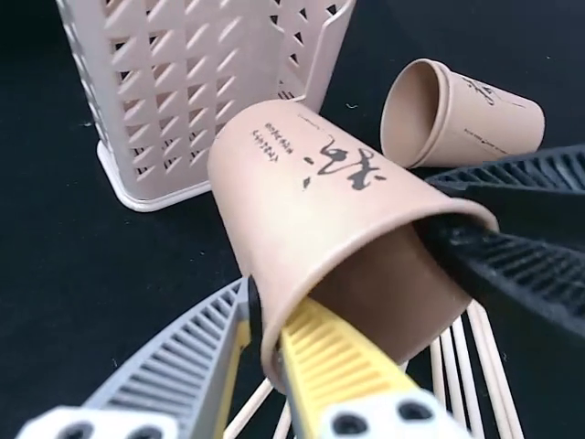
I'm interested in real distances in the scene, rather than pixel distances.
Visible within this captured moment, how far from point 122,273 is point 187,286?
0.123ft

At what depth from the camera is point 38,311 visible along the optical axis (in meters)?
0.217

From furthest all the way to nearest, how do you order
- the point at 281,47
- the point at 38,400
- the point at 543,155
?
the point at 281,47 > the point at 38,400 > the point at 543,155

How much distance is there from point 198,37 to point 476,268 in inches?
6.13

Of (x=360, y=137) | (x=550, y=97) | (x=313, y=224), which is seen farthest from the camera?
(x=550, y=97)

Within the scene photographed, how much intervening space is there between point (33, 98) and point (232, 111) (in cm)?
16.4

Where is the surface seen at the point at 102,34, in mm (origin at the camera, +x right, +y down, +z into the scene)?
(-73, -73, 170)

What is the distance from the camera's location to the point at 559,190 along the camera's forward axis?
123mm

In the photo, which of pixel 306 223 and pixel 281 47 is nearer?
pixel 306 223

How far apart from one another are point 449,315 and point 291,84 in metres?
0.171

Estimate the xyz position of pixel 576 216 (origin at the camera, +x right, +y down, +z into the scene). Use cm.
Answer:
(8.6, 0.1, 12.1)

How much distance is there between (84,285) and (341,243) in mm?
183

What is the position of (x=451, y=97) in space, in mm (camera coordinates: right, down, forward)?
(106, -74, 264)

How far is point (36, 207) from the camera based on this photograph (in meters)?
0.251

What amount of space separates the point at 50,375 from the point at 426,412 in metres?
0.192

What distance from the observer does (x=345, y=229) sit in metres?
0.099

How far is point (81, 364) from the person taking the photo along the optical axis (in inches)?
8.11

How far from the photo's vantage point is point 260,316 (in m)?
0.117

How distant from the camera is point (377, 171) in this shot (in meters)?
0.116

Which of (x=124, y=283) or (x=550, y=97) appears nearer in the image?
(x=124, y=283)

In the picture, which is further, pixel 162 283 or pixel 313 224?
pixel 162 283

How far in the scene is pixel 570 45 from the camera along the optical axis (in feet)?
1.546

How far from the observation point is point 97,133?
0.291 m
